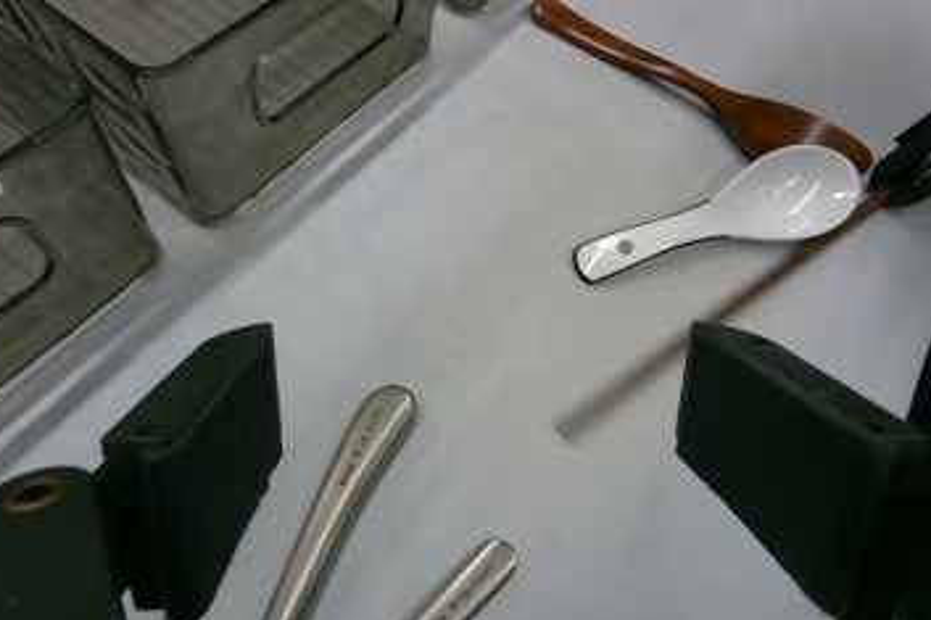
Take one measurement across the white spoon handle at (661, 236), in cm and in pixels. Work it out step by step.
Actual span ~ 6.2 cm
Opposite edges: (576, 267), (710, 219)
Apparent span = sqrt((710 - 576)**2 + (267 - 219)**2) = 142 px
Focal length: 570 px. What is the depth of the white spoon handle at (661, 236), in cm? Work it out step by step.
Depth = focal length * actual span / apparent span = 570 * 6.2 / 142 = 24.9 cm
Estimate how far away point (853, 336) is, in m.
0.239
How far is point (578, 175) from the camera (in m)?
0.262
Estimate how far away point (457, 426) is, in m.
0.203
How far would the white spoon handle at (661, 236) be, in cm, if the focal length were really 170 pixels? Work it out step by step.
Depth = focal length * actual span / apparent span = 170 * 6.2 / 142 = 7.4 cm
